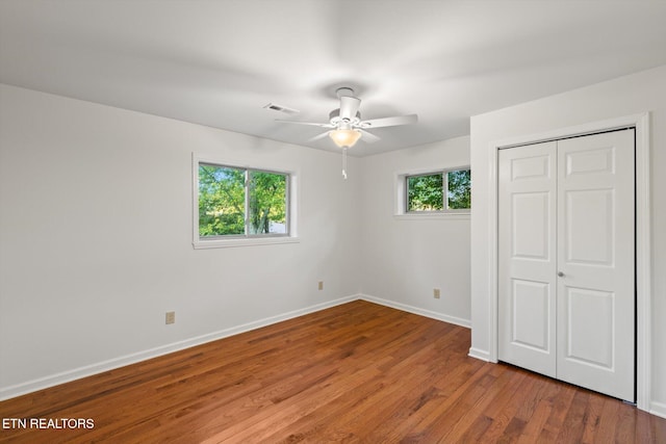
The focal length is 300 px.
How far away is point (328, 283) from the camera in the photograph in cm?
452

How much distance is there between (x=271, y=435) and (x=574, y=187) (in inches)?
112

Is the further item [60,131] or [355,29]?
[60,131]

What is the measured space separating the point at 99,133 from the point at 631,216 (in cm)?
426

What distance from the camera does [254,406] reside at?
2.18 m

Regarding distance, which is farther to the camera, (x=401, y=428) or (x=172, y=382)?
(x=172, y=382)

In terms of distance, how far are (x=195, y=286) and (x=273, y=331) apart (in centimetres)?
104

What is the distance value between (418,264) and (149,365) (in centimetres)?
329

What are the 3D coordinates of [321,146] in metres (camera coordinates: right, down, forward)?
(-0.16, -1.04, 4.18)

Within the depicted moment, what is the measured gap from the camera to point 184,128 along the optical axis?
315cm

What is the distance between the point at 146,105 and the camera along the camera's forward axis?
8.83 ft

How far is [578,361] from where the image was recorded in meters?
2.40

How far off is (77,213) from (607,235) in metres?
4.22

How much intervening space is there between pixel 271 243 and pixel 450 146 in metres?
2.58

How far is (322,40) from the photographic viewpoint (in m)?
1.72

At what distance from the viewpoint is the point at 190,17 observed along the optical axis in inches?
60.2

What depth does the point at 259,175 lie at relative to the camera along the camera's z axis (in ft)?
12.7

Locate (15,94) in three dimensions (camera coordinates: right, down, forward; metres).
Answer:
(-2.41, -0.97, 2.30)

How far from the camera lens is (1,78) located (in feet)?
7.11

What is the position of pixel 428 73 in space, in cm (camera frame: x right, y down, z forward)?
(65, -102, 209)

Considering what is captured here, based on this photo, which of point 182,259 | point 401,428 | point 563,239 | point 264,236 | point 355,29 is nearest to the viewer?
point 355,29

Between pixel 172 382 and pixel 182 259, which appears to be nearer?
pixel 172 382

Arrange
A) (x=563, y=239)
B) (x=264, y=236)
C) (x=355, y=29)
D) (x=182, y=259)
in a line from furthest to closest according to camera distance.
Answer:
(x=264, y=236), (x=182, y=259), (x=563, y=239), (x=355, y=29)
